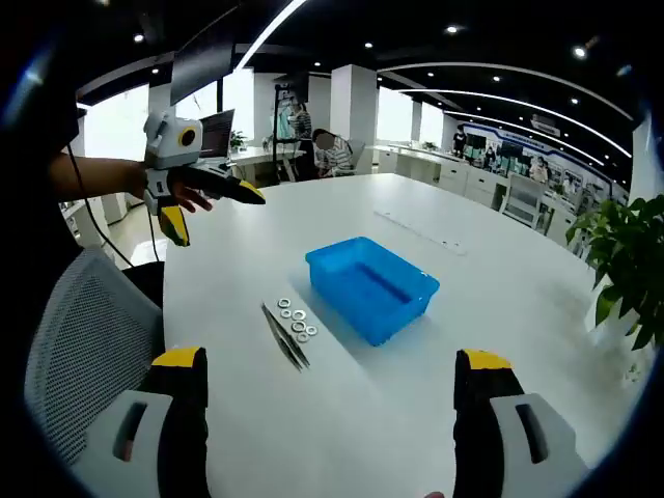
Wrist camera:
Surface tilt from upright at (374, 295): 89°
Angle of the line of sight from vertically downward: 60°
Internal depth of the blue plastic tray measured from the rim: 53 mm
